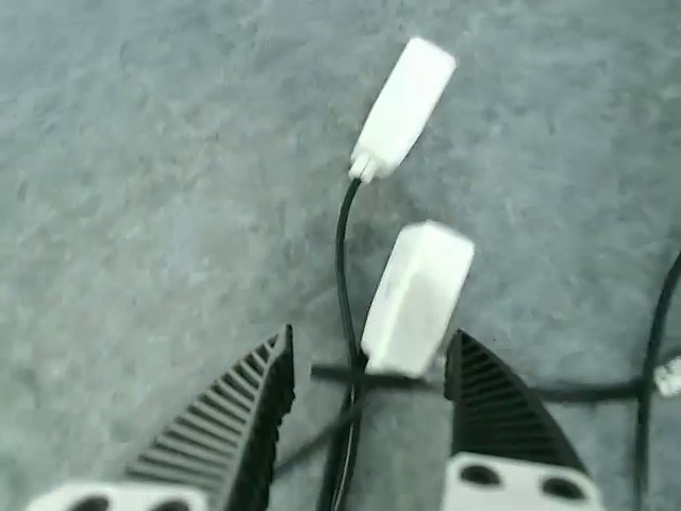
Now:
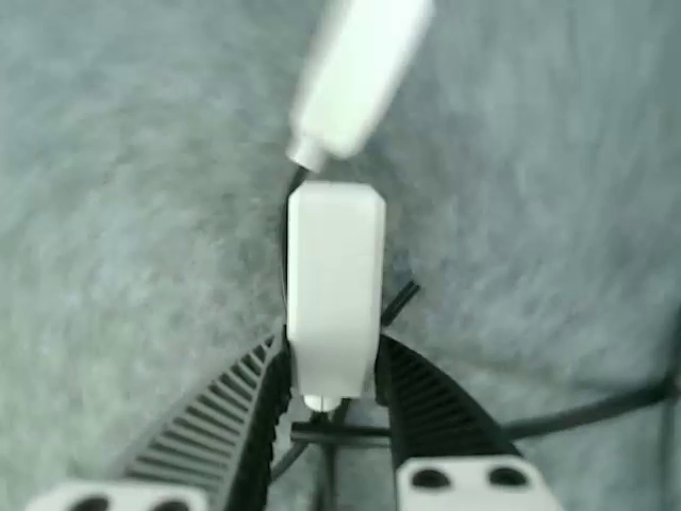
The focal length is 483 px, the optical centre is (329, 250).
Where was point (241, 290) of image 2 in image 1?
[280, 280]
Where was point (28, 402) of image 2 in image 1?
[86, 356]
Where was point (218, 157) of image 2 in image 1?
[279, 176]
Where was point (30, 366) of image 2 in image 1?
[96, 325]
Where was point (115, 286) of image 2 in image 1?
[180, 267]
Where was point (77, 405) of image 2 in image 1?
[128, 362]
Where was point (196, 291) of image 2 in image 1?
[244, 277]
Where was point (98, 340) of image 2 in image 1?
[158, 309]
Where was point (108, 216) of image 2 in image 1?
[187, 211]
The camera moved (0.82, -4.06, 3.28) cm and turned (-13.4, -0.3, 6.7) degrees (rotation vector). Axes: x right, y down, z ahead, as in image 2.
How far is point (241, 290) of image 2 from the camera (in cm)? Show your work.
In image 1: (280, 280)
Lens distortion: small
With the camera's turn undone = (280, 280) rotated by (13.4, 0.3, -6.7) degrees = (279, 172)
Parallax in y = 172 - 290 = -118 px
Pixels from centre = 172 - 250 = -78 px
Depth = (focal length · move down - pixels from centre · move ahead) / parallax = (483 · (-4.06) - (-78) · 3.28) / (-118) = (-1960.98 - (-255.84)) / (-118) = -1705.14 / (-118) = 14.5 cm
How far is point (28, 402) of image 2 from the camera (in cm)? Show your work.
In image 1: (86, 356)
Lens distortion: small
With the camera's turn undone = (86, 356) rotated by (13.4, 0.3, -6.7) degrees = (103, 268)
Parallax in y = 268 - 402 = -134 px
Pixels from centre = 268 - 250 = 18 px
Depth = (focal length · move down - pixels from centre · move ahead) / parallax = (483 · (-4.06) - 18 · 3.28) / (-134) = (-1960.98 - 59.04) / (-134) = -2020.02 / (-134) = 15.1 cm
